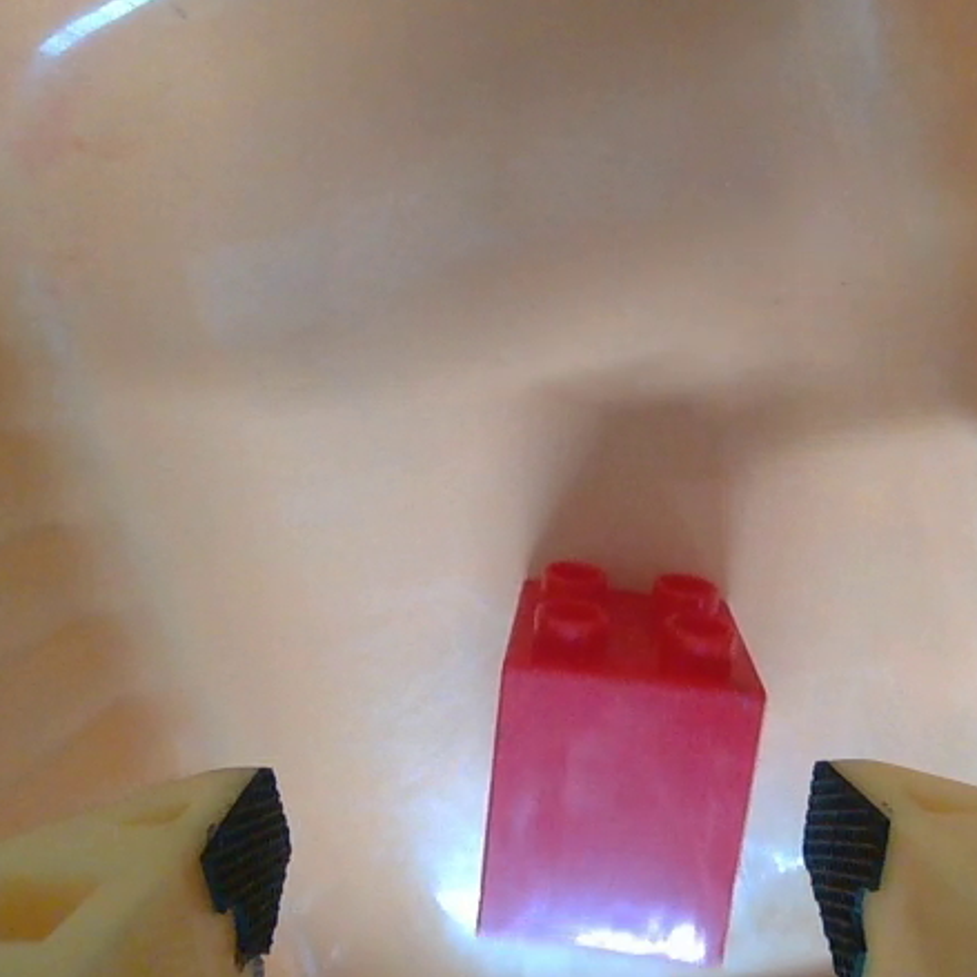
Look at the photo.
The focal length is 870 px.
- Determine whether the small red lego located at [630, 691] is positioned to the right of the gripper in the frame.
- yes
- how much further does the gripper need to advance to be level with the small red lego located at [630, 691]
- 0.013 metres
